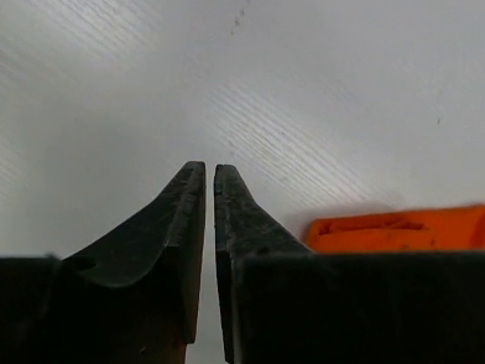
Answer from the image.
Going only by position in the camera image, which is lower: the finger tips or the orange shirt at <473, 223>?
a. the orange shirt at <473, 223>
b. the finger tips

a.

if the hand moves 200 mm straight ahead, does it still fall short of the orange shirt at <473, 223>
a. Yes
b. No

b.

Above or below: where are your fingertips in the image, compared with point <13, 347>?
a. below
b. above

b.

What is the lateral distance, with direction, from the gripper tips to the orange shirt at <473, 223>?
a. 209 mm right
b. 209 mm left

a.

